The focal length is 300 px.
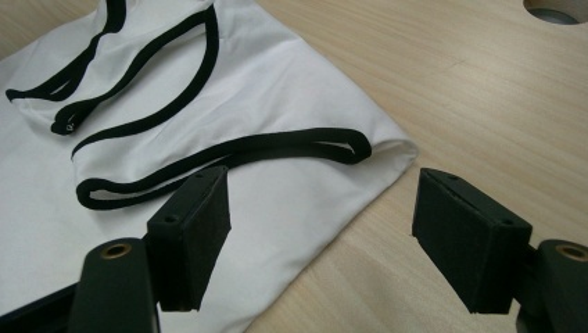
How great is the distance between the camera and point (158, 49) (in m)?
0.25

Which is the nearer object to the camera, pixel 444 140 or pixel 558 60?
pixel 444 140

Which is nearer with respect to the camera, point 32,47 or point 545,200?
point 545,200

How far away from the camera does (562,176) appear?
16.4cm

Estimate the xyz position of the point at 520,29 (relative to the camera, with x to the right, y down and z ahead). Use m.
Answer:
(0.172, -0.104, 0.227)

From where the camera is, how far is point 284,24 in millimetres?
263

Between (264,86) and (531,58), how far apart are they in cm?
19.1

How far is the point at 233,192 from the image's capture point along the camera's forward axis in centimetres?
18.0

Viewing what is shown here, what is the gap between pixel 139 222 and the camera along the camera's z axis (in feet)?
0.58

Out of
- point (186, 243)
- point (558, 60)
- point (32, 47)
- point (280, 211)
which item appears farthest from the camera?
point (32, 47)

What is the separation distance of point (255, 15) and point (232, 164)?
0.488 feet

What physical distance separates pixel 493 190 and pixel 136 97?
24.9 cm

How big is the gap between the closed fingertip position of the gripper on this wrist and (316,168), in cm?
7.0

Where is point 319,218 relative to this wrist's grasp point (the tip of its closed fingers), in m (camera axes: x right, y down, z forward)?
(0.005, 0.022, 0.053)

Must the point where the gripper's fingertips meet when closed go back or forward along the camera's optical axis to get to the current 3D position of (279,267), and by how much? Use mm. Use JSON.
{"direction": "forward", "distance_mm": 41}

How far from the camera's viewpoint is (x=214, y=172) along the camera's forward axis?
9.7 centimetres

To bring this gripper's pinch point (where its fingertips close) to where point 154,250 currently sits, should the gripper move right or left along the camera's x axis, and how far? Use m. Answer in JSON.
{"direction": "left", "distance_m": 0.040}

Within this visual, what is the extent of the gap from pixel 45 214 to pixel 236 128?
0.429 ft

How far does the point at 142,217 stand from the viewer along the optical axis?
178 millimetres

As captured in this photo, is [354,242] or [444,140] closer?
[354,242]

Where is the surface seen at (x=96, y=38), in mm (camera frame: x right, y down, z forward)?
(-183, -119, 278)

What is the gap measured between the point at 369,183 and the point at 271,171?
2.32 inches

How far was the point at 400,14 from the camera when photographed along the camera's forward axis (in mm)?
252

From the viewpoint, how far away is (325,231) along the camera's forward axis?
0.529ft

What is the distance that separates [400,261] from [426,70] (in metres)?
0.14

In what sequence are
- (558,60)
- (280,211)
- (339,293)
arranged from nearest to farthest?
1. (339,293)
2. (280,211)
3. (558,60)

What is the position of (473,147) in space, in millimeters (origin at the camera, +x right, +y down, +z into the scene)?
(108, -11, 179)
